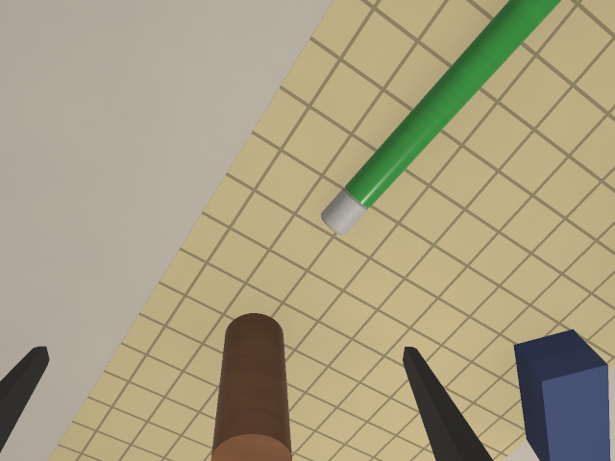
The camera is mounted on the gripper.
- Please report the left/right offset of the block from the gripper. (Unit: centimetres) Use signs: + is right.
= +13.5
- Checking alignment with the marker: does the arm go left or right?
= right
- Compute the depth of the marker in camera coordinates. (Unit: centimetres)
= 15.2
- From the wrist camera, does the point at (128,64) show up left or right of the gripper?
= left
